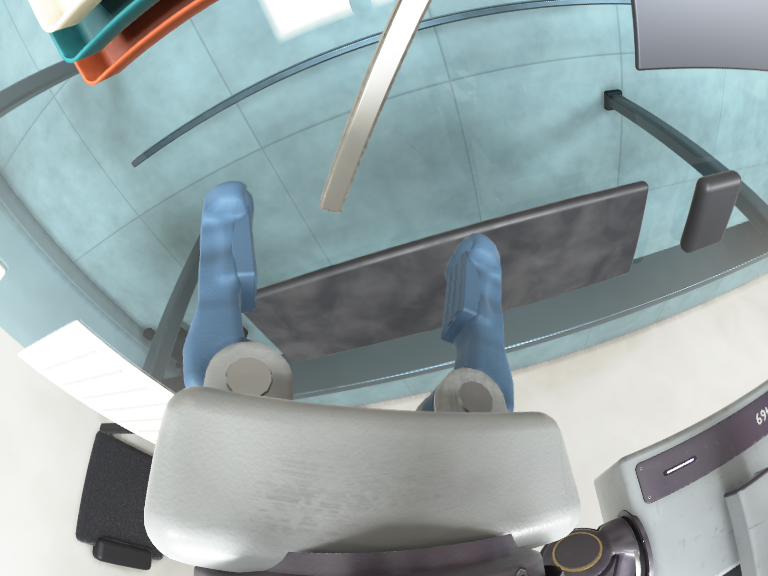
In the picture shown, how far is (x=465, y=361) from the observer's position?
0.09m

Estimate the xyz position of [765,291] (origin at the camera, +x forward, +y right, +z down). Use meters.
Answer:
(1.544, 3.071, 0.028)

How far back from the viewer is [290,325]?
36.6 centimetres

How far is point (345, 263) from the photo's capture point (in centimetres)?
31.3

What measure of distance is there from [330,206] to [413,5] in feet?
0.51

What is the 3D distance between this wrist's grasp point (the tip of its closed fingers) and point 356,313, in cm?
24.2

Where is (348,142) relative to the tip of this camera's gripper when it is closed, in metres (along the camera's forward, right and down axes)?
(0.098, -0.014, -0.078)

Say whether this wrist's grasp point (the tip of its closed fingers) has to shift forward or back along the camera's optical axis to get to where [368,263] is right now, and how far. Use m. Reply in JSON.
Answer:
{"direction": "forward", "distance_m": 0.188}

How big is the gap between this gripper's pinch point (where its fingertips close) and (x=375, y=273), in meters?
0.20

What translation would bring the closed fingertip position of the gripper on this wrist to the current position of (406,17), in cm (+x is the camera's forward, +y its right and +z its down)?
(3.8, 2.3, -13.8)

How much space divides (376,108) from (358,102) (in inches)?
0.49

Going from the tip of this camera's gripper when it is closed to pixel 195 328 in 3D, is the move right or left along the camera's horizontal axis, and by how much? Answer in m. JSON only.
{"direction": "left", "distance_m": 0.031}

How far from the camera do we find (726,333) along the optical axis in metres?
1.57

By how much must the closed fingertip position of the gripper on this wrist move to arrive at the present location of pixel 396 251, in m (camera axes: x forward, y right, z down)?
(0.182, 0.021, -0.011)

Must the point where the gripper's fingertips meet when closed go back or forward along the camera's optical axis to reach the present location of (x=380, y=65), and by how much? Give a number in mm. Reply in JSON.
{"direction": "forward", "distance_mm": 60}

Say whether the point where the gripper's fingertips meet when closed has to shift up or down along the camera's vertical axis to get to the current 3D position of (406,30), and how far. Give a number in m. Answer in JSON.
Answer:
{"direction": "up", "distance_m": 0.132}

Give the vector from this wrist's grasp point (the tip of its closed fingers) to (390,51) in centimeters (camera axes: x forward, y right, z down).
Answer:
(5.4, 1.3, -12.2)

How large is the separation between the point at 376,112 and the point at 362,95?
15mm

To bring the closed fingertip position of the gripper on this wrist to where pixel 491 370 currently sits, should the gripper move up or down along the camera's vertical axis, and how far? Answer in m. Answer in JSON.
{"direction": "down", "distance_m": 0.042}

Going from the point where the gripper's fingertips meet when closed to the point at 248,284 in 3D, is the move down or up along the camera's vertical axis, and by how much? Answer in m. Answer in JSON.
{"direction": "down", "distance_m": 0.020}
